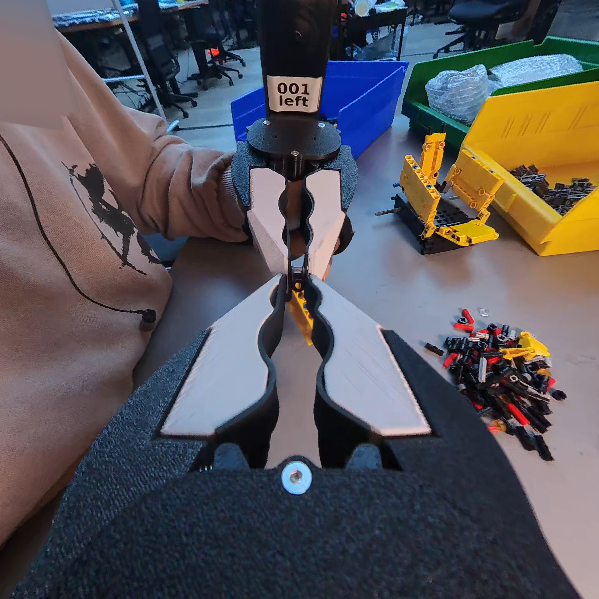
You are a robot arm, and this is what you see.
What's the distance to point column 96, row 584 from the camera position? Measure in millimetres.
39

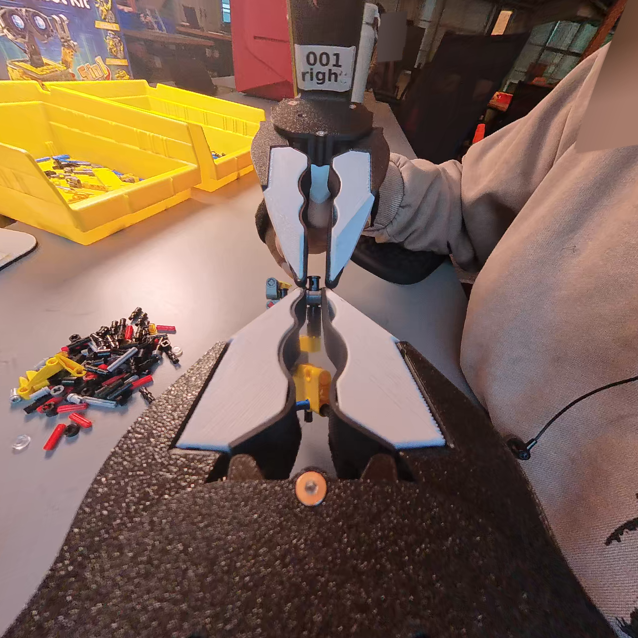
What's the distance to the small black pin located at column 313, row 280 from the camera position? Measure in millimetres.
147

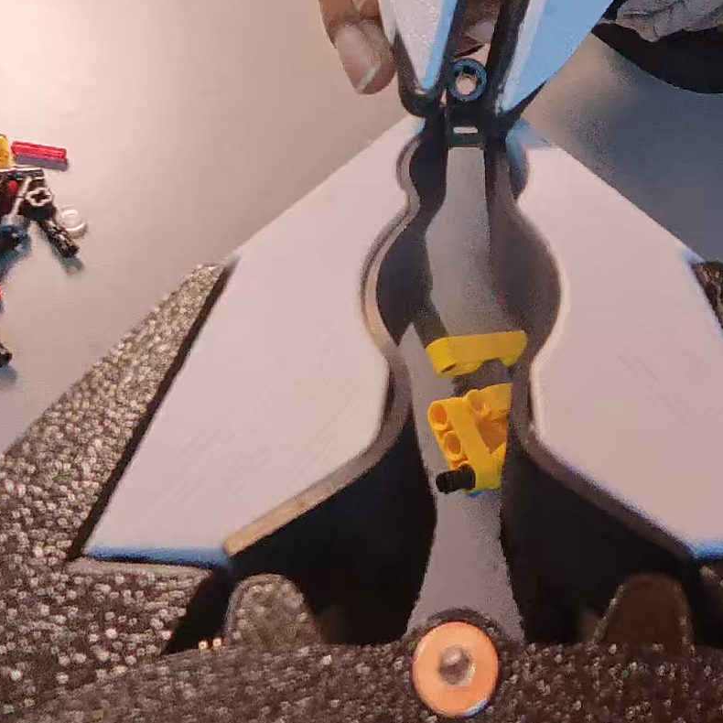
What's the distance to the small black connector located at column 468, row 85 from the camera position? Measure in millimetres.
116

